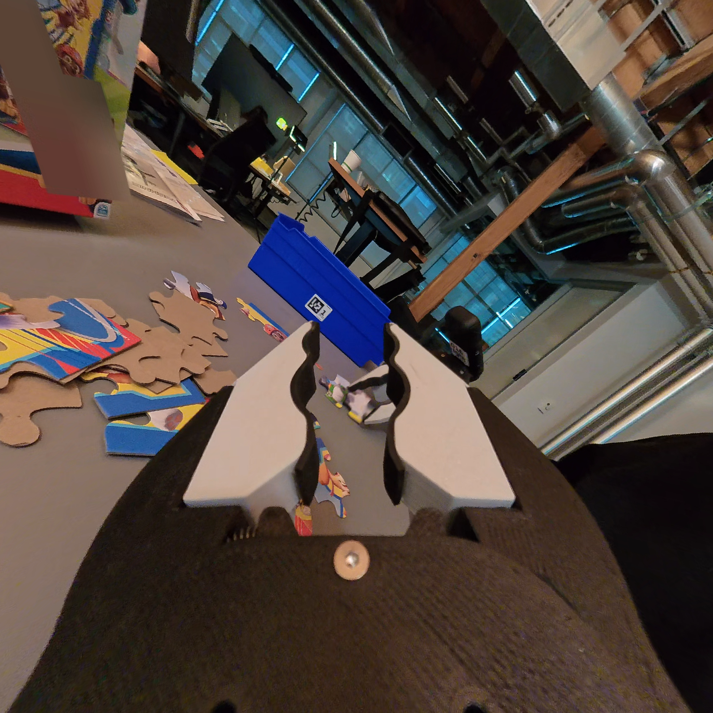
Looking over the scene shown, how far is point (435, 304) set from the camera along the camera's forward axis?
116.92 inches

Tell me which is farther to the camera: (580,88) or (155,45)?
(580,88)

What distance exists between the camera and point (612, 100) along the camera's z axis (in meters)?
2.02

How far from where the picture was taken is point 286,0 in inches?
184.90

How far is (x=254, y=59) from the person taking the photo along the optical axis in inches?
190.20

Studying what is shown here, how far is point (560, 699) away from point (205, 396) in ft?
0.73

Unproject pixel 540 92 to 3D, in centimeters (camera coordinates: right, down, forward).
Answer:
(148.7, -214.0, 242.2)

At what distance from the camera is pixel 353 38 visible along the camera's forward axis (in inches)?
162.50

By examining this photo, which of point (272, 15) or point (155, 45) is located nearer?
point (155, 45)

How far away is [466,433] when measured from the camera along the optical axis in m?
0.08

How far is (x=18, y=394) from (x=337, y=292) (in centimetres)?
41.0

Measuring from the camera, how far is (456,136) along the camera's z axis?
158.46 inches

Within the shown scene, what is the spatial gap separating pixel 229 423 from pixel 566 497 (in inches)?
3.23

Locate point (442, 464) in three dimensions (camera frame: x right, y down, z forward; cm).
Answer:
(2.0, 2.5, 7.0)

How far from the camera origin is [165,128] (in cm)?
197.2

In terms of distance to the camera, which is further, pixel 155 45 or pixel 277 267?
pixel 277 267

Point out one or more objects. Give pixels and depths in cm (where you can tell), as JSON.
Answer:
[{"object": "blue bin", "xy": [320, 285], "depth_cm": 50.2}, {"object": "grey table", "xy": [57, 520], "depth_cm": 11.2}, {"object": "puzzle box", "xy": [22, 162]}]

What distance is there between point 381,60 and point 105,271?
5.82 m
